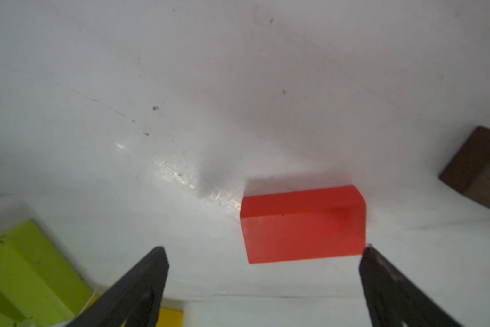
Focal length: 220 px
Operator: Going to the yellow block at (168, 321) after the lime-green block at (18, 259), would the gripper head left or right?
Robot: Right
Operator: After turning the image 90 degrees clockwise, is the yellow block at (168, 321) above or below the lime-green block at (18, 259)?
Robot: Below
